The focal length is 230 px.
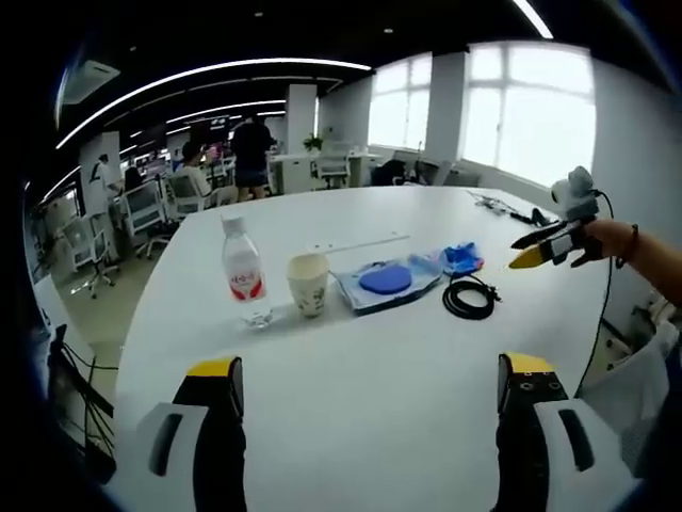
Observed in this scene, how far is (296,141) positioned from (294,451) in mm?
5896

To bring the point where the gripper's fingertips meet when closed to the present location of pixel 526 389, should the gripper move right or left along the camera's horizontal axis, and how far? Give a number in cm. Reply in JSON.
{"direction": "right", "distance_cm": 6.8}

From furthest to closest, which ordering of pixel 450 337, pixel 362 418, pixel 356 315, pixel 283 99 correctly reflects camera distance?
pixel 283 99 → pixel 356 315 → pixel 450 337 → pixel 362 418

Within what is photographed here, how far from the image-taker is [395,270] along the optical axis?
1.518 ft

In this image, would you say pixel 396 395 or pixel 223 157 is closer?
pixel 396 395

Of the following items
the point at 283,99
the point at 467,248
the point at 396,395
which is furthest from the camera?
the point at 283,99

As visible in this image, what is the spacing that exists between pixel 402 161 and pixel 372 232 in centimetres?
228.5

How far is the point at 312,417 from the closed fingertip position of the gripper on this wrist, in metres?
0.161

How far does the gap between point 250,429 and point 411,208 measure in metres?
0.880

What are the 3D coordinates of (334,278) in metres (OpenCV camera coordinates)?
(-0.058, 0.030, 0.446)

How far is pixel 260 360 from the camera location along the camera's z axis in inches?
10.59

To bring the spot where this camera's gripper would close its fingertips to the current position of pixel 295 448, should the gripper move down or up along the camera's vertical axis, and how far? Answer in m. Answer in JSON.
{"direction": "down", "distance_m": 0.147}

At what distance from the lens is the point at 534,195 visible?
1.769 m

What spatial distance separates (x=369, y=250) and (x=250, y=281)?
0.336 metres

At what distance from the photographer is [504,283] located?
1.509ft

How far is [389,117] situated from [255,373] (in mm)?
4400

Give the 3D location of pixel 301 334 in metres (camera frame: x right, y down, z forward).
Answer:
(-0.093, 0.106, 0.318)

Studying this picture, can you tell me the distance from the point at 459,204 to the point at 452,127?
7.203ft

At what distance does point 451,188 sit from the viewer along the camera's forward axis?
139.6 cm

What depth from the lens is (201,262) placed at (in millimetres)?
465

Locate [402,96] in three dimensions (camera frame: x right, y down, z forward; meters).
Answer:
(0.673, -2.899, 3.100)

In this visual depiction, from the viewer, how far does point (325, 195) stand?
3.226ft

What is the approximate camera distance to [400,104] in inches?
126.10

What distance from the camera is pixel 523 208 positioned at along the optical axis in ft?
4.042

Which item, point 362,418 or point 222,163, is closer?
point 362,418

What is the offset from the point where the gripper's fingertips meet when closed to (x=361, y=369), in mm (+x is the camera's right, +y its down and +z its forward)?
(0, 89, 150)

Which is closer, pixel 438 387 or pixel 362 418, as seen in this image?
pixel 362 418
